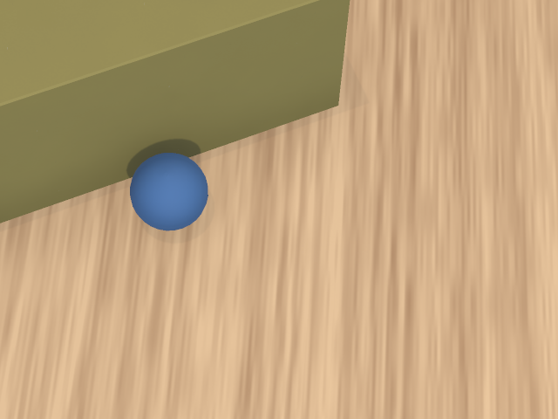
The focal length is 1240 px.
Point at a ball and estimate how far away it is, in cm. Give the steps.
Position in the image: (168, 191)
Opposite edges: (130, 191), (207, 191)
Apparent span = 207 - 130 = 77 px
True span ~ 3.4 cm
Depth = focal length * true span / apparent span = 1240 * 3.4 / 77 = 54.8 cm
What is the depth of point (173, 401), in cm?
53.0
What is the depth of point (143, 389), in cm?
53.2
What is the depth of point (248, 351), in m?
0.540
